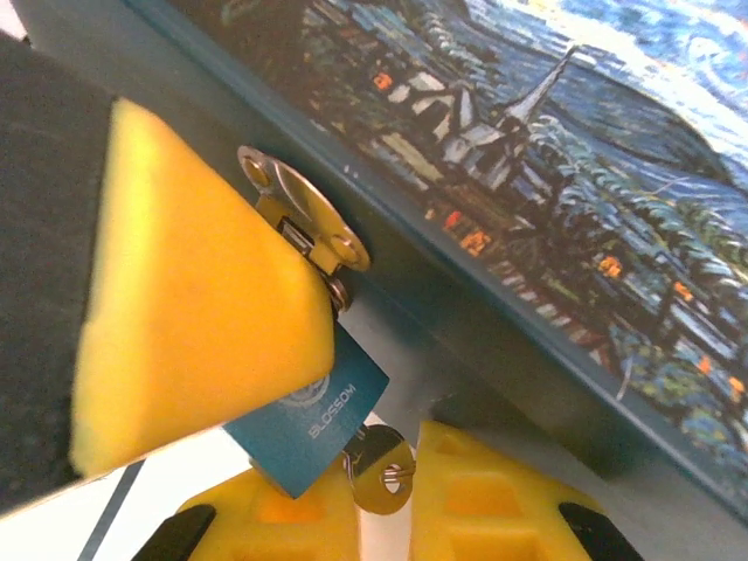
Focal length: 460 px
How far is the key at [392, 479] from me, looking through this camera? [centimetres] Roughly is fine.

7

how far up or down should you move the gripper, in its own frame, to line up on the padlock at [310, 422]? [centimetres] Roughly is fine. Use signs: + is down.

-2

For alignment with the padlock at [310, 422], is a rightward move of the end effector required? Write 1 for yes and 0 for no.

0

